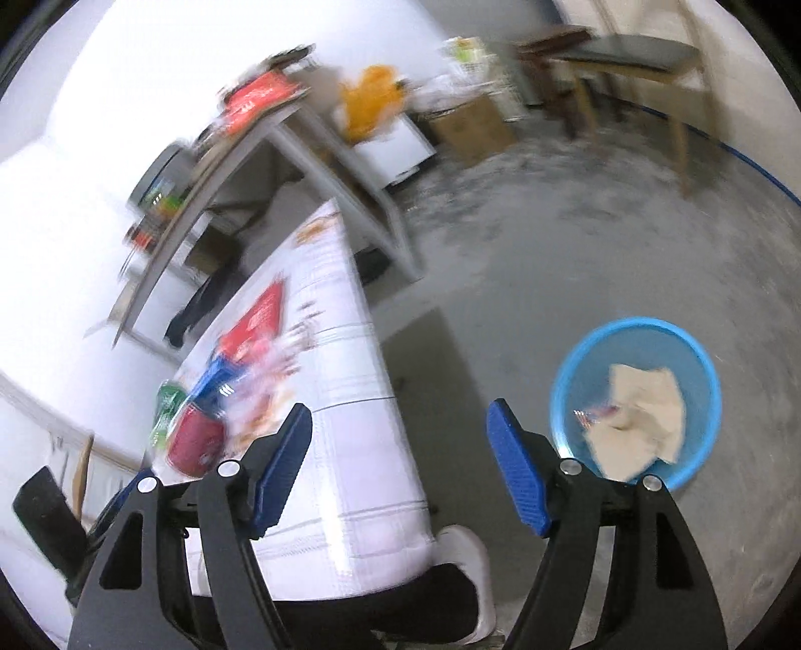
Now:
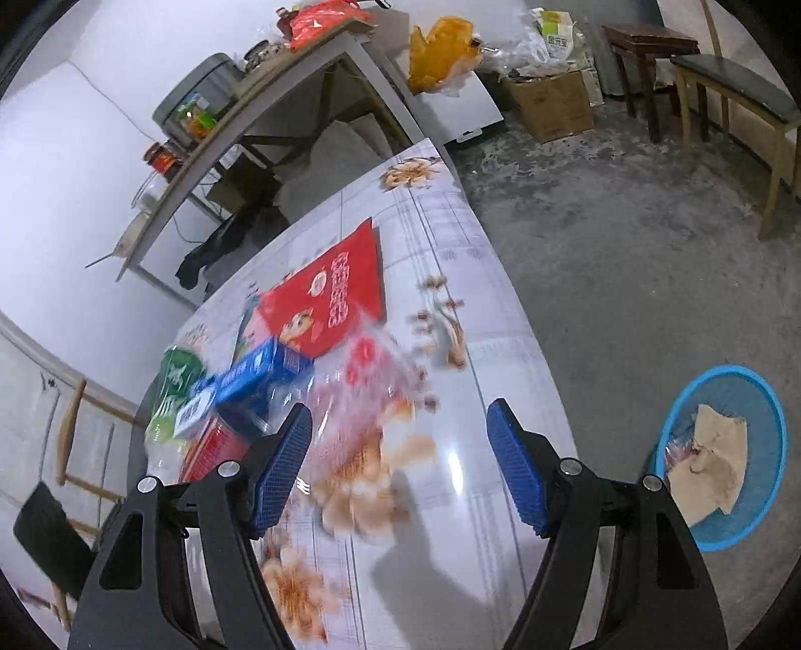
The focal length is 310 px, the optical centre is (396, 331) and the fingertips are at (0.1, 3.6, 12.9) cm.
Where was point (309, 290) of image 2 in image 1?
[248, 327]
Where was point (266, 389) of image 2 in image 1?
[217, 387]
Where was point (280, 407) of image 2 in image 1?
[228, 399]
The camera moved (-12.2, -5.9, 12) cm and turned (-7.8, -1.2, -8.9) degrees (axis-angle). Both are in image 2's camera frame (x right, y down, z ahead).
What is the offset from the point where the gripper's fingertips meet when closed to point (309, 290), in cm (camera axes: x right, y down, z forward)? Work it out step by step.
Same point in image 1: (248, 327)
Lens distortion: too large to triangulate
Depth by eye ≈ 33.7 cm
Right of the camera ≈ -9.8 cm
Down from the camera ≈ -4.7 cm
Offset = (right, down, depth) − fingertips = (-9.8, -4.7, 33.7) − (0.1, 3.6, 12.9) = (-9.9, -8.3, 20.8) cm
Between the fingers? no
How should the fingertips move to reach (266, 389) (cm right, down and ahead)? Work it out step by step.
Same point in image 1: (217, 387)
Lens distortion: noticeable, but triangulation still works here
Corrected for the turn = (217, 387) rotated by (7.8, 1.2, 8.9) degrees = (224, 317)
Parallax in y = 317 − 389 = -72 px
Pixels from centre = 317 − 331 = -14 px
Depth = (focal length × move down − pixels from centre × move ahead) / parallax = (310 × (-5.9) − (-14) × 12) / (-72) = (-1829 − (-168)) / (-72) = -1661 / (-72) = 23.1 cm
Right of the camera ≈ -10.5 cm
Down from the camera ≈ 4.7 cm
Offset = (right, down, depth) − fingertips = (-10.5, 4.7, 23.1) − (0.1, 3.6, 12.9) = (-10.6, 1.1, 10.2) cm
Between the fingers? no
